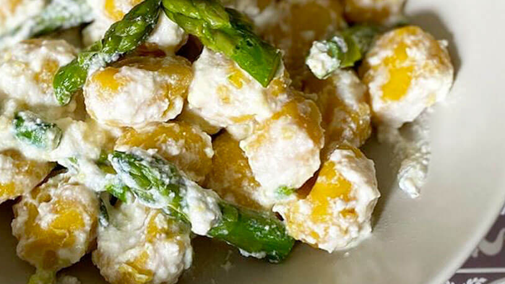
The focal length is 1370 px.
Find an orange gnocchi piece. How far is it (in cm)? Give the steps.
Position in the image: (138, 90)
Edges: (86, 103), (190, 77)
Apparent size = sqrt((190 - 86)^2 + (103 - 77)^2) = 107 px
Physical size ≈ 3.0 cm
Depth = focal length * physical size / apparent size = 1370 * 3.0 / 107 = 38.4 cm
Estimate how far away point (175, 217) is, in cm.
38.2
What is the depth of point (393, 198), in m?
0.397
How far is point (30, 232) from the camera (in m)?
0.391
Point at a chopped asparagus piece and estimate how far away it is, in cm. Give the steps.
Position in the image: (194, 203)
Edges: (104, 163), (291, 250)
Apparent size = sqrt((291 - 104)^2 + (250 - 163)^2) = 206 px
Physical size ≈ 5.8 cm
Depth = focal length * physical size / apparent size = 1370 * 5.8 / 206 = 38.6 cm
